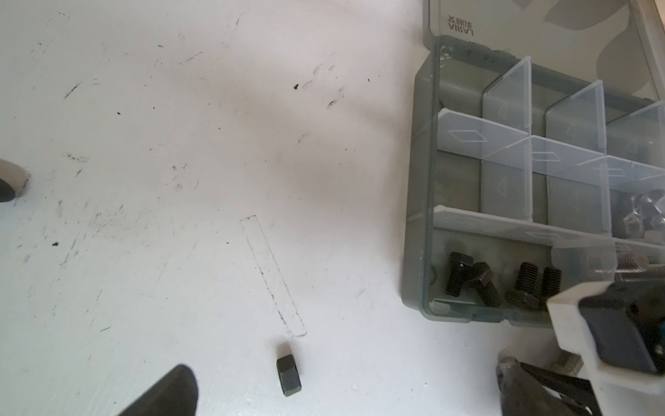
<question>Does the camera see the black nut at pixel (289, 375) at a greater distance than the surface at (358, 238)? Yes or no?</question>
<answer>no</answer>
